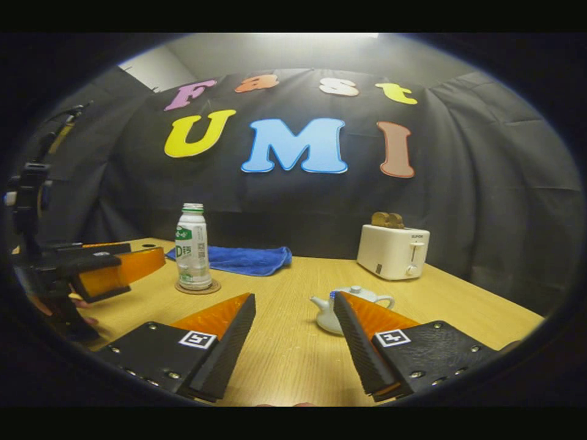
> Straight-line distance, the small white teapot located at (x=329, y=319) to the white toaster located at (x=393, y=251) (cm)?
The distance from the small white teapot located at (x=329, y=319) to the white toaster located at (x=393, y=251) is 29.6 cm.
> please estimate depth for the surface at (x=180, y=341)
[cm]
Measured from the camera, the surface at (x=180, y=341) is 5.8 cm away.
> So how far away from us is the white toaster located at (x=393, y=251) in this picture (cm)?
The white toaster located at (x=393, y=251) lies at roughly 43.3 cm from the camera.
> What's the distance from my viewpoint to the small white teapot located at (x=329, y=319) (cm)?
From where the picture was taken, the small white teapot located at (x=329, y=319) is about 22.3 cm away.
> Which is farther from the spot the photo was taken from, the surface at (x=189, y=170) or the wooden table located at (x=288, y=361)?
In terms of distance to the camera, between the surface at (x=189, y=170) and the wooden table located at (x=288, y=361) the larger belongs to the surface at (x=189, y=170).
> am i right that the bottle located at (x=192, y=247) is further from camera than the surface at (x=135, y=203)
nope
